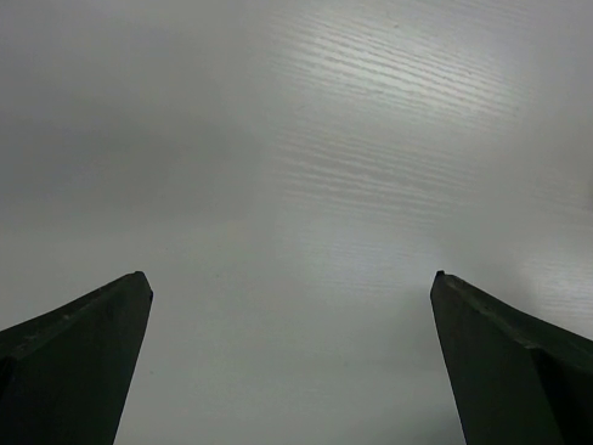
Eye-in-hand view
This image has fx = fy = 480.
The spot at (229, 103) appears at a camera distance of 27.0 cm.
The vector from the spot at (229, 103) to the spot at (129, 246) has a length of 10.5 cm.
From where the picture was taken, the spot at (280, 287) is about 32.2 cm away.
